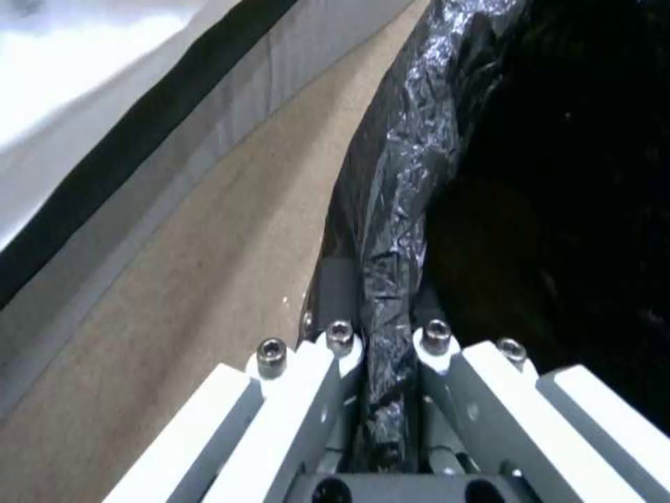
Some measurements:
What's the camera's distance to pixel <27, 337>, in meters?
0.395 meters
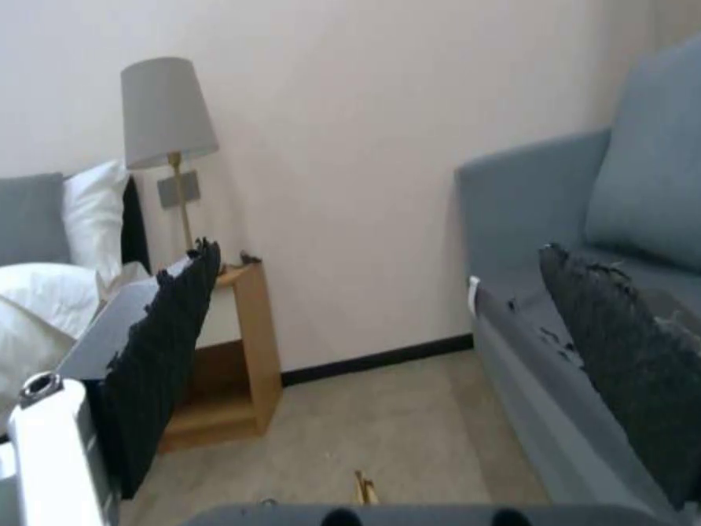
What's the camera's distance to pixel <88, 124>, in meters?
1.608 meters
